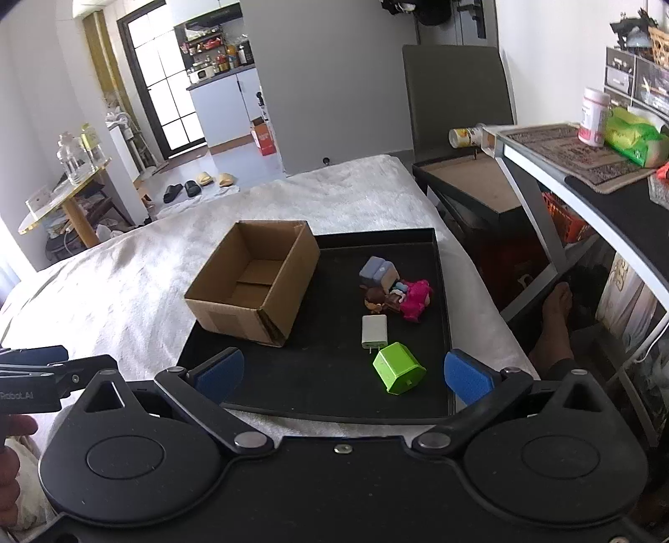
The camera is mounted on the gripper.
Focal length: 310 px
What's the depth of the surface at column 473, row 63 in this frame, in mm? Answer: Approximately 757 mm.
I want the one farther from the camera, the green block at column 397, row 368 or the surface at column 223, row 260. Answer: The surface at column 223, row 260.
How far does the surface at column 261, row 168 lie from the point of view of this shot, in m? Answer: Approximately 1.804 m.
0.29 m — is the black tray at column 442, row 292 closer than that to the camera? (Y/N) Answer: N.
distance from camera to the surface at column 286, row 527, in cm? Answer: Approximately 3.5 cm.
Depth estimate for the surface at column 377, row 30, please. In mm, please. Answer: Approximately 1119 mm.
